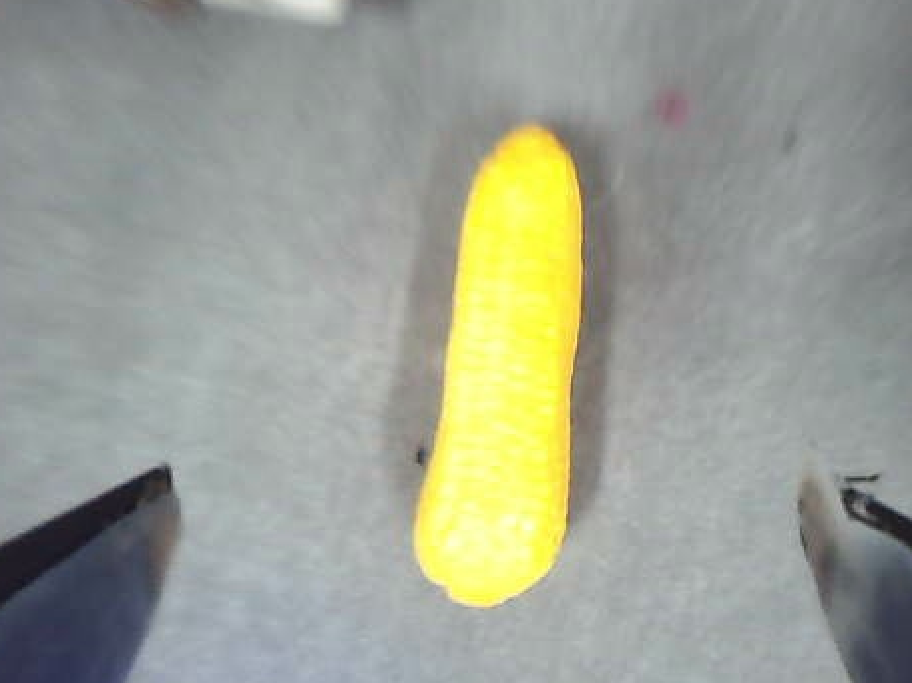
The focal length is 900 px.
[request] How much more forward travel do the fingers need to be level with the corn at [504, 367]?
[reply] 11.2 centimeters.
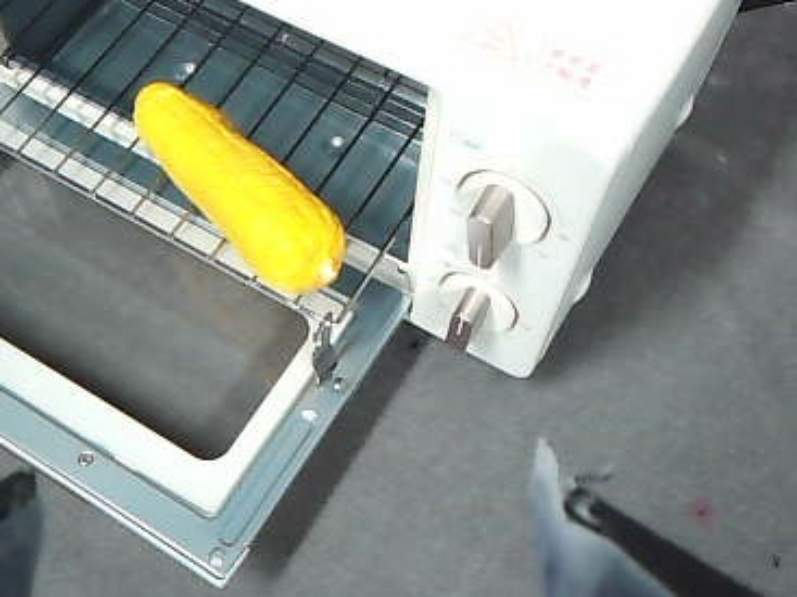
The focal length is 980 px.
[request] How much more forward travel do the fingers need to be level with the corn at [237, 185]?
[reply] 30.1 centimeters.
